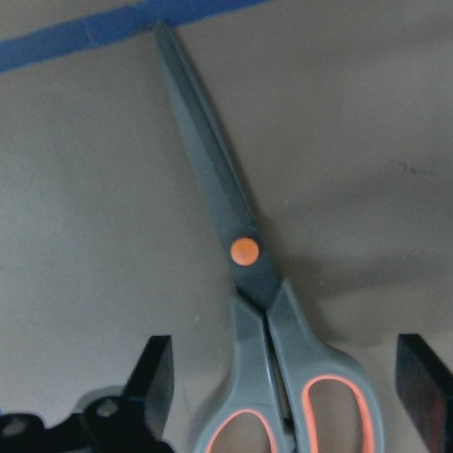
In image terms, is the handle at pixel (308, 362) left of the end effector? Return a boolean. false
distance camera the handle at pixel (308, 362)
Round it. about 17 cm
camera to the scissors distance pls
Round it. about 17 cm
